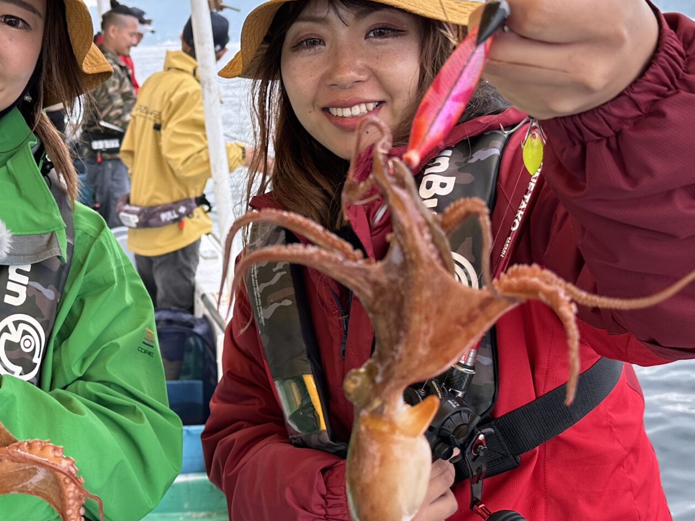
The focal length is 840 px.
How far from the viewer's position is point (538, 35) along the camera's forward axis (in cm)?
109

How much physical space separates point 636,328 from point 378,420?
54cm

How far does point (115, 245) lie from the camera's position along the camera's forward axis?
2027 mm

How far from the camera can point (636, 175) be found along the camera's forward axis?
48.5 inches

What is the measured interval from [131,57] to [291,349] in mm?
9069

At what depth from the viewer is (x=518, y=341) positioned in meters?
1.72

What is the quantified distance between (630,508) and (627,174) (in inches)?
31.8

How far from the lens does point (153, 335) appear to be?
6.49ft

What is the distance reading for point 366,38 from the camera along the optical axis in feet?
5.78

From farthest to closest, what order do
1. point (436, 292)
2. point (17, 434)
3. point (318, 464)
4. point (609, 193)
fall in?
point (318, 464), point (17, 434), point (609, 193), point (436, 292)

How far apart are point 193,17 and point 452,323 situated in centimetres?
483

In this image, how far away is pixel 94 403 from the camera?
1736 millimetres

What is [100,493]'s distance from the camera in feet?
5.37

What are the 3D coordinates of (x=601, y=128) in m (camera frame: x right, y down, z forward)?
(0.34, -0.18, 1.23)

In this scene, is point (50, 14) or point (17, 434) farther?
point (50, 14)

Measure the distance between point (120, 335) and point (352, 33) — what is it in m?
0.84

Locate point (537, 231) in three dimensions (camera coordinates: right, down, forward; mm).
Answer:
(350, -53, 1663)

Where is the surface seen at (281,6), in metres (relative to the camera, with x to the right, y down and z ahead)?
(-0.15, -0.55, 1.86)

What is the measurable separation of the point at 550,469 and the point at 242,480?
2.13 ft

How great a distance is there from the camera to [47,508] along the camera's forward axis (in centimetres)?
158

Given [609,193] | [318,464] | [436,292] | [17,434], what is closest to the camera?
[436,292]

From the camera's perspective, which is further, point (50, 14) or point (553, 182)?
point (50, 14)
